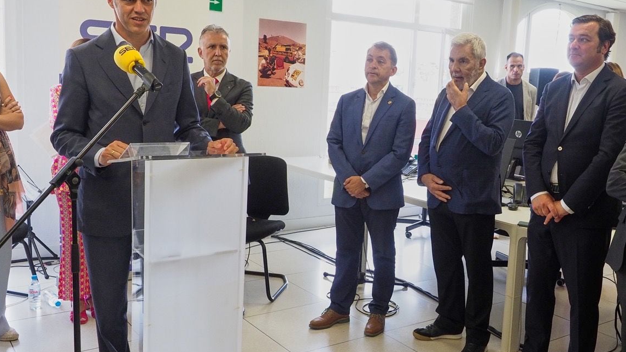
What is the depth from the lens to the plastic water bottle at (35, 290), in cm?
396.4
